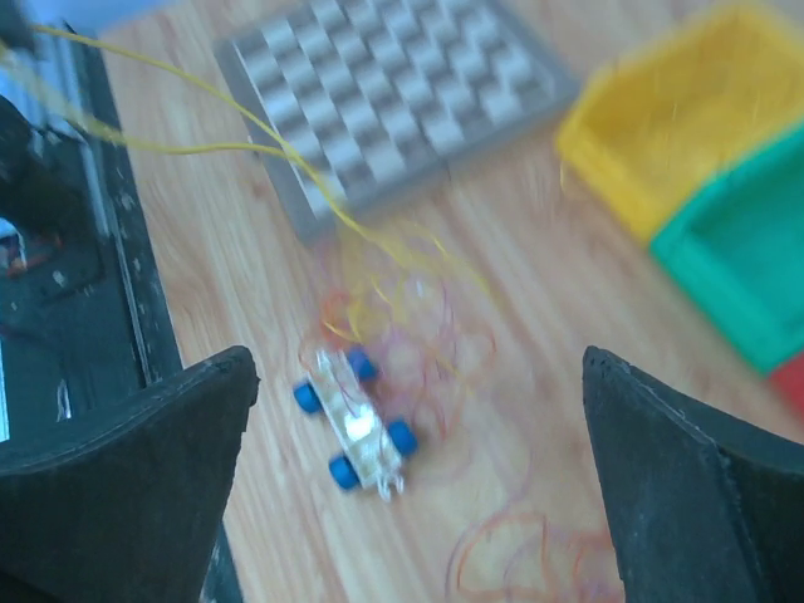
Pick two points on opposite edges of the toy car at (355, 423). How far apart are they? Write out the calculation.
True size ≈ 11.4 cm
Opposite edges: (317, 356), (391, 487)
Size in the image = sqrt((391 - 317)^2 + (487 - 356)^2) = 150 px
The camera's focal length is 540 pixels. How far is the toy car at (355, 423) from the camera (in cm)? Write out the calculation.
Distance = focal length * true size / size in the image = 540 * 11.4 / 150 = 41.0 cm
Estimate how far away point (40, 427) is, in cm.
45.1
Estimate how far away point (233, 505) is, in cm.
40.8
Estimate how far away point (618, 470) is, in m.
0.118
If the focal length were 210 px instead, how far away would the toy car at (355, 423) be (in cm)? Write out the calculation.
Distance = focal length * true size / size in the image = 210 * 11.4 / 150 = 16.0 cm
